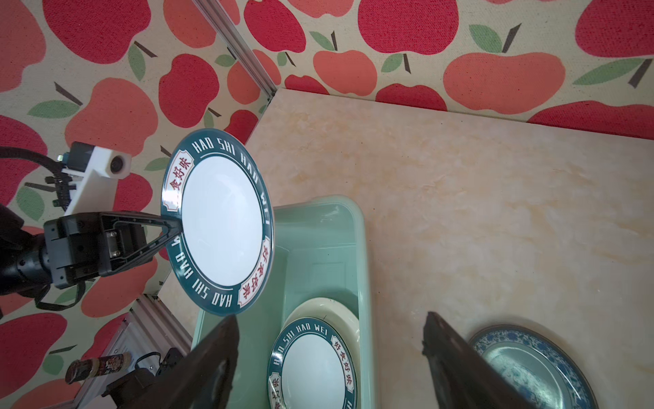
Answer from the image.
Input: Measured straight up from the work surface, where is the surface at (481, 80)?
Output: About 2.7 inches.
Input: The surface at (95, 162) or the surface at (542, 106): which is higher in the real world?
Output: The surface at (95, 162).
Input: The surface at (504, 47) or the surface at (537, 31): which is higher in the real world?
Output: The surface at (537, 31).
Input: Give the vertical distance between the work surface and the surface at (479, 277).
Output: About 0.0 inches.
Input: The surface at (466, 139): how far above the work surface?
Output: About 0.0 inches.
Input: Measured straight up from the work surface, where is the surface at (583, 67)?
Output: About 4.2 inches.
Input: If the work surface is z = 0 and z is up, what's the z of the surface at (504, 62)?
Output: About 4.2 inches.
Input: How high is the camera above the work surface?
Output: About 18.8 inches.
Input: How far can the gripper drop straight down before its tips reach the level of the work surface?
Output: About 14.8 inches.
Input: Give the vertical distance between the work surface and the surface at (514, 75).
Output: About 3.3 inches.
